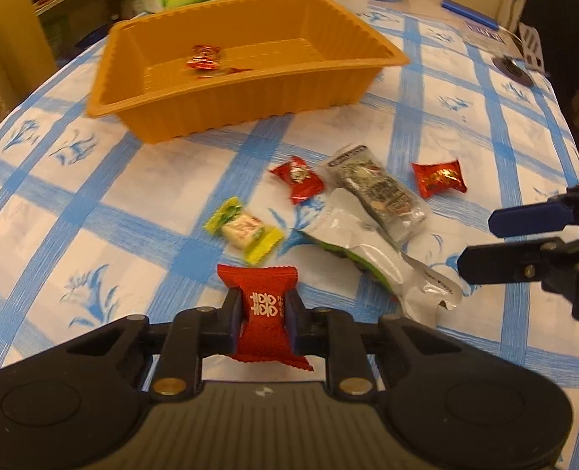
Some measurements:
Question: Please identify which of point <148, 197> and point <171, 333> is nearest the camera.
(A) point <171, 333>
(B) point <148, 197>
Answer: A

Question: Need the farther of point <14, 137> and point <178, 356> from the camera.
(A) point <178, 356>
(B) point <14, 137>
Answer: B

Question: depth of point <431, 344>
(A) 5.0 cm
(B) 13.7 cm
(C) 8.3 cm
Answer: C

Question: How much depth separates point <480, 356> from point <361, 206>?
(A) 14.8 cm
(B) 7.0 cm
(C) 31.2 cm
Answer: A

